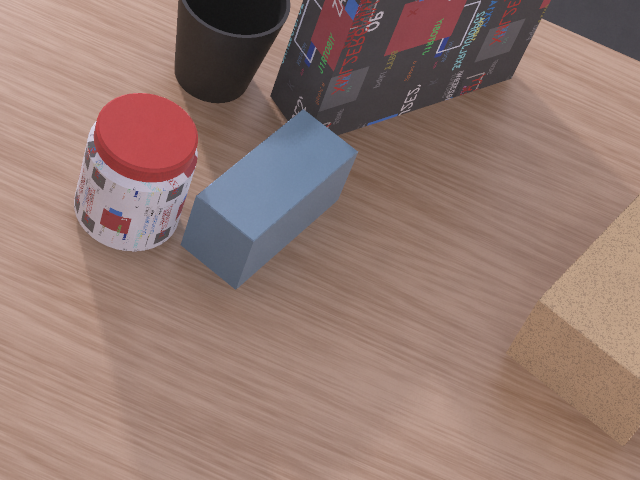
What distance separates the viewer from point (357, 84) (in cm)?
132.7

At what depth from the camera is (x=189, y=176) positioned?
47.79 inches

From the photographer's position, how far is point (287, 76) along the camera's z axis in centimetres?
135.0

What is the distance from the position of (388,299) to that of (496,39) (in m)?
0.246

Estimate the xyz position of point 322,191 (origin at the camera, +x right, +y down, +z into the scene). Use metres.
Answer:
(0.002, -0.036, 1.279)

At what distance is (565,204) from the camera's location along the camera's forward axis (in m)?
1.393

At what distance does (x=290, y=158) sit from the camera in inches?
49.90

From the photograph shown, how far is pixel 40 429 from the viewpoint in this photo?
1.151m

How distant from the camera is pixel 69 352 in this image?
1193 mm

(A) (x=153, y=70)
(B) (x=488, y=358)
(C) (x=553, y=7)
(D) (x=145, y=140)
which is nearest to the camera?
(D) (x=145, y=140)

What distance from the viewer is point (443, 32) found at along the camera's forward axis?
1.336 metres

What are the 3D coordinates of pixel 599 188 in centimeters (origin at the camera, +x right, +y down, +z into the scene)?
(22.8, -4.2, 141.3)

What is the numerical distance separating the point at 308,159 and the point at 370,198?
0.092 m

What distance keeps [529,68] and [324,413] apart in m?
0.413

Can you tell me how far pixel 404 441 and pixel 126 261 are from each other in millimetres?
238

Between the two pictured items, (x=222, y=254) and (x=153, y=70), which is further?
(x=153, y=70)

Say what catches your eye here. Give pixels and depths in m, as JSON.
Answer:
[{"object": "jar", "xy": [136, 172], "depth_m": 1.184}]

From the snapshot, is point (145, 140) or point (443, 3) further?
point (443, 3)
